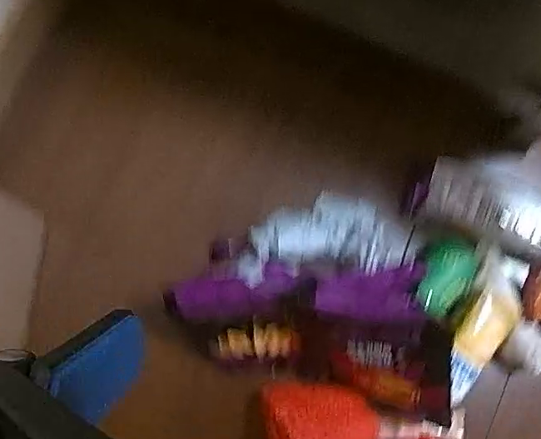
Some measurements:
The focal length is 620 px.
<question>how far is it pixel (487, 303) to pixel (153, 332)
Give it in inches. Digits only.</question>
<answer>11.9</answer>
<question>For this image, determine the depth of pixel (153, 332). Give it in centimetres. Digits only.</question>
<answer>55.4</answer>
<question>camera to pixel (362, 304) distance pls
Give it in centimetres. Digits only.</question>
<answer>43.7</answer>
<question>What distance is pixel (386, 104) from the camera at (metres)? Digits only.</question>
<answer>0.607</answer>
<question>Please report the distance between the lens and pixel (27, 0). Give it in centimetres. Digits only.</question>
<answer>52.5</answer>
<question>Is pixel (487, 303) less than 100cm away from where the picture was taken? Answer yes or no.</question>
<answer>Yes</answer>
